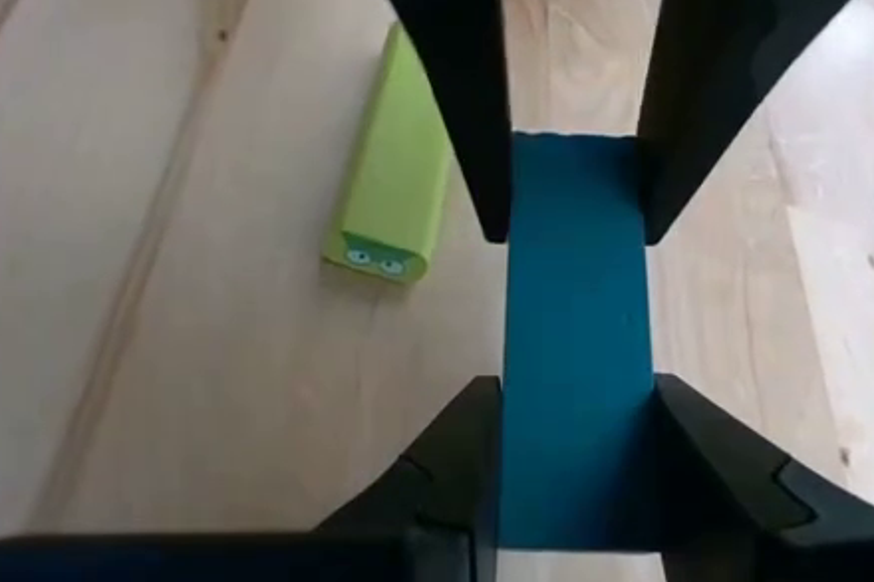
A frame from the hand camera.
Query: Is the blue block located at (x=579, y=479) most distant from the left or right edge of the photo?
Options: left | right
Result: left
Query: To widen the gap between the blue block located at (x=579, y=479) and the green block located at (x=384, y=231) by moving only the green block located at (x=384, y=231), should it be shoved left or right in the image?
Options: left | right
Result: left
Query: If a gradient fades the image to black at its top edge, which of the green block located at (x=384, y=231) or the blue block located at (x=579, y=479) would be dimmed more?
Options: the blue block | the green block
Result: the green block
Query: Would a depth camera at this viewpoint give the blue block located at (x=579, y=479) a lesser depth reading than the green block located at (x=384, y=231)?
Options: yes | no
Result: yes
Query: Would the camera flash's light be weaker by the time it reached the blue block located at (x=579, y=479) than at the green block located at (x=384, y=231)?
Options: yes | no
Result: no
